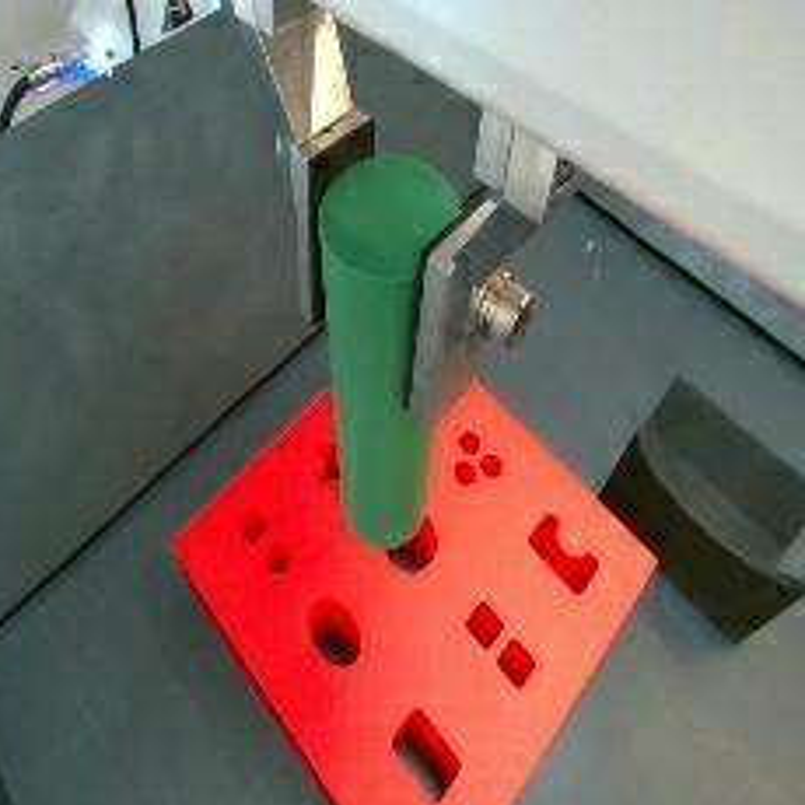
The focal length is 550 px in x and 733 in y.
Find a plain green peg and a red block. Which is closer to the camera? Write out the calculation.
Plain green peg: at (376, 369), depth ≈ 13.4 cm
Red block: at (260, 579), depth ≈ 35.1 cm
Depths: 13.4 < 35.1
Answer: plain green peg
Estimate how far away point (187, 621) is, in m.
0.390
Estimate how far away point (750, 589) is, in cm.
35.5
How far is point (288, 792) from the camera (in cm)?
34.4
